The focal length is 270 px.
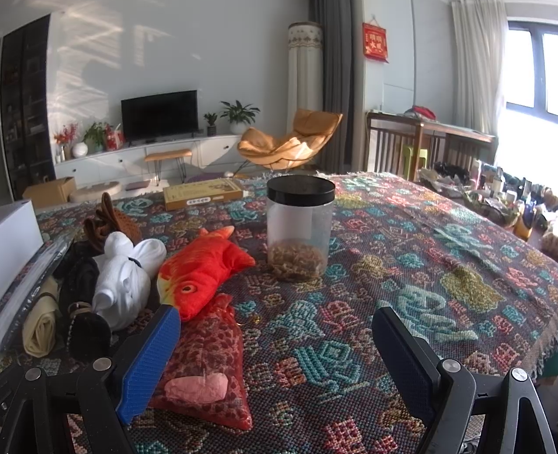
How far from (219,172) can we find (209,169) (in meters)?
0.113

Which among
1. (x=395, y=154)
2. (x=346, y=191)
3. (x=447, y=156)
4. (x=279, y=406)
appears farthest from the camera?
(x=447, y=156)

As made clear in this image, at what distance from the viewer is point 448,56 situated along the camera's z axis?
2.439m

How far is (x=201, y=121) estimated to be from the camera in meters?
2.812

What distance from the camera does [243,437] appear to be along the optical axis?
0.156m

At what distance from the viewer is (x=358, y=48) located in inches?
85.95

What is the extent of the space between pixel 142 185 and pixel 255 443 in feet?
9.217

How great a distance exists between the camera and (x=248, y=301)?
12.18 inches

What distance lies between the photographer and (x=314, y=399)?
0.189 meters

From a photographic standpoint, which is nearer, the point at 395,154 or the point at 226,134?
the point at 395,154

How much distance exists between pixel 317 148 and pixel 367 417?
226.8cm

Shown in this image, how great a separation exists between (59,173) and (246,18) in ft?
9.210

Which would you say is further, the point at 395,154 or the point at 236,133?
the point at 236,133

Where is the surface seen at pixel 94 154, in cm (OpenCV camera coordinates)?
(-204.0, -82.5, 241.5)

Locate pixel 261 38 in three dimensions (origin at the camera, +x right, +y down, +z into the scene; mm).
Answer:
(-196, -2201, 2598)

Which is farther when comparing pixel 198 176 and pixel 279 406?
pixel 198 176

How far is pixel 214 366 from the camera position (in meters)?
0.179

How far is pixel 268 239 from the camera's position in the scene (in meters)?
0.350

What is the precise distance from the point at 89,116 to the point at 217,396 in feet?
11.053

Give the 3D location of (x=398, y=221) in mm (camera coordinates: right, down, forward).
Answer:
(245, -13, 518)

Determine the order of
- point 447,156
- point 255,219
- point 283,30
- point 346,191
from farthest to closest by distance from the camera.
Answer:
point 447,156
point 283,30
point 346,191
point 255,219

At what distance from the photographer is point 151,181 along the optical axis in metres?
2.622

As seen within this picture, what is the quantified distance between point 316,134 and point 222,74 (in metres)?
1.355
